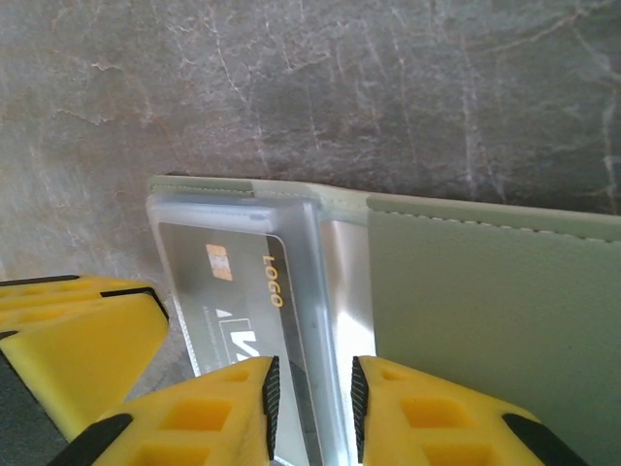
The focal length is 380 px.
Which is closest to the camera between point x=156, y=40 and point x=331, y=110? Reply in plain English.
Looks like point x=331, y=110.

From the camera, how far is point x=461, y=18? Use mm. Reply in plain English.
Point x=461, y=18 sits about 65 millimetres away.

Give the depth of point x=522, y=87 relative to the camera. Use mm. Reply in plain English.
Roughly 63 millimetres from the viewpoint.

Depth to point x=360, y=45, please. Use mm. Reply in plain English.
Estimated at 79 millimetres.

